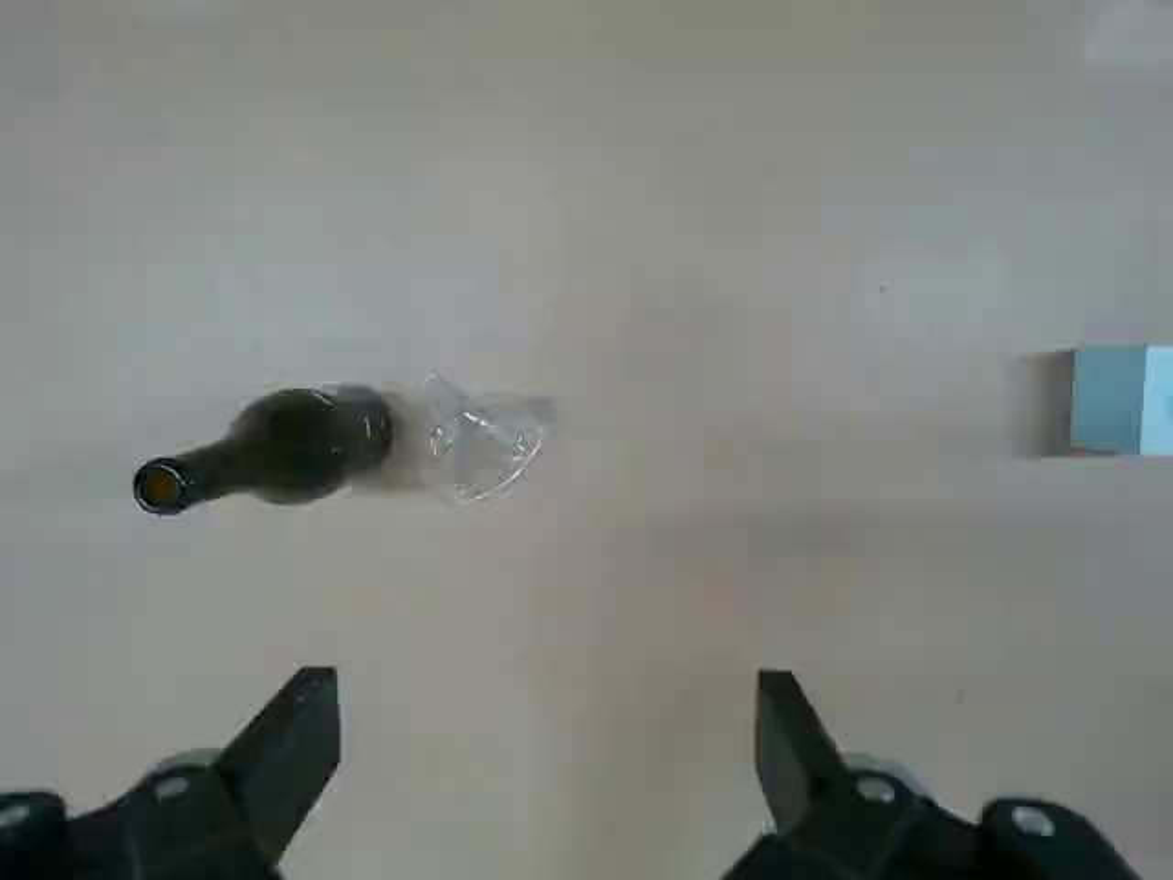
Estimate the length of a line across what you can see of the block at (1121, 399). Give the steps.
True size ≈ 9.0 cm
Endpoints: (1121, 347), (1121, 453)
Size in the image = 453 − 347 = 106 px
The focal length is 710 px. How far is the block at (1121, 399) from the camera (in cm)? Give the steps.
Distance from the camera = focal length × true size ÷ size in the image = 710 × 9.0 ÷ 106 = 60.3 cm
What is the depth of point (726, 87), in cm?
61.6
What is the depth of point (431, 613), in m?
0.66
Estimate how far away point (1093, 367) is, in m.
0.63
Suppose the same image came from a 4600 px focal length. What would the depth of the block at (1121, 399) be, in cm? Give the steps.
Distance from the camera = focal length × true size ÷ size in the image = 4600 × 9.0 ÷ 106 = 390.6 cm
